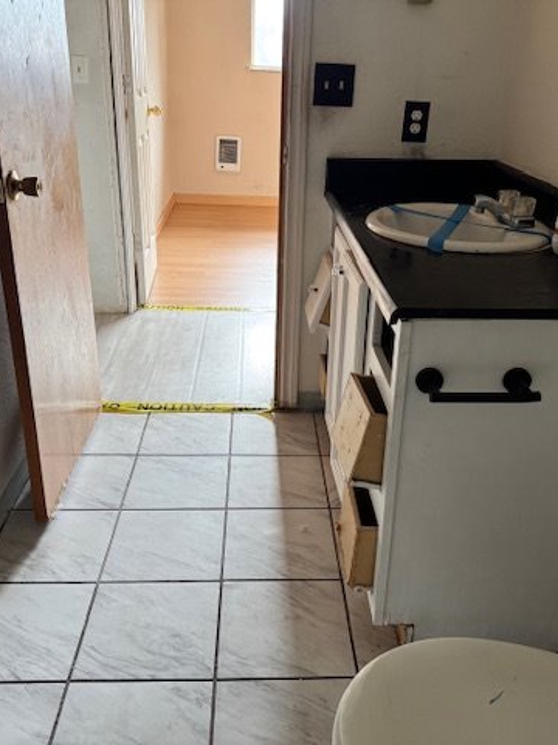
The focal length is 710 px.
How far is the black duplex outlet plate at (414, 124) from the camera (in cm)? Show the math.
Opposite edges: (418, 100), (413, 143)
Physical span ≈ 12.8 cm
Span in the image = sqrt((418 - 413)^2 + (143 - 100)^2) = 43 px
Depth = focal length * physical span / span in the image = 710 * 12.8 / 43 = 211.3 cm
